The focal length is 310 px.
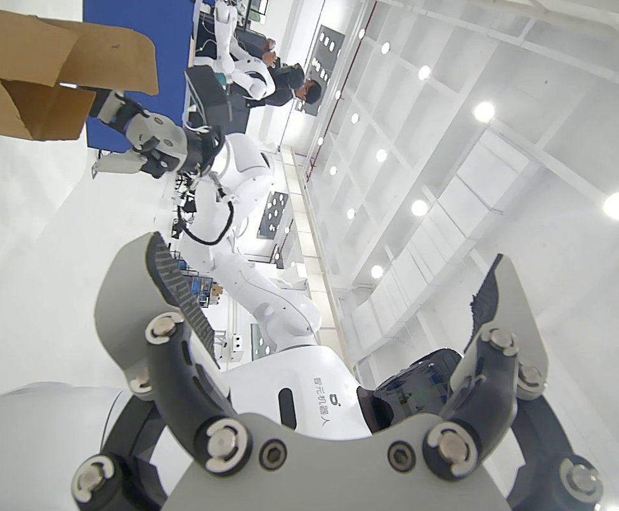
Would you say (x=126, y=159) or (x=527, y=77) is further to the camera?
(x=527, y=77)

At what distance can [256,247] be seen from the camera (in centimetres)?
839.3

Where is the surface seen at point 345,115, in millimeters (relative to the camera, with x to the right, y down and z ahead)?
(1028, -4029, 8537)

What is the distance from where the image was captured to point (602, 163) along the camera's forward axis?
135.50 inches

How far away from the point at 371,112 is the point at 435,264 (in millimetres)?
4416

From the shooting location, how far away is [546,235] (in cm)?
420.3

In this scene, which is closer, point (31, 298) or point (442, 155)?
point (31, 298)

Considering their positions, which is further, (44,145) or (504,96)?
(504,96)

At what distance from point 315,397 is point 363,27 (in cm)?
996.2

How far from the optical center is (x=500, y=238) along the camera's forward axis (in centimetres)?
485.4

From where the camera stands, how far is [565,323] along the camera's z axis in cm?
394.5

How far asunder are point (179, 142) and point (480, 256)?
5.75 meters

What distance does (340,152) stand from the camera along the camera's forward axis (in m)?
8.55

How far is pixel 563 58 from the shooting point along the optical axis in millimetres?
3685

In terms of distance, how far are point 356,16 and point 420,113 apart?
4.08 metres

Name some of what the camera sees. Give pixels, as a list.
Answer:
- carton (35, 73)

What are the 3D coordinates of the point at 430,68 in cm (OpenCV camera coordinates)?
(247.8, -386.2, 584.1)

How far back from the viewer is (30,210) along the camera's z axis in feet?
1.54
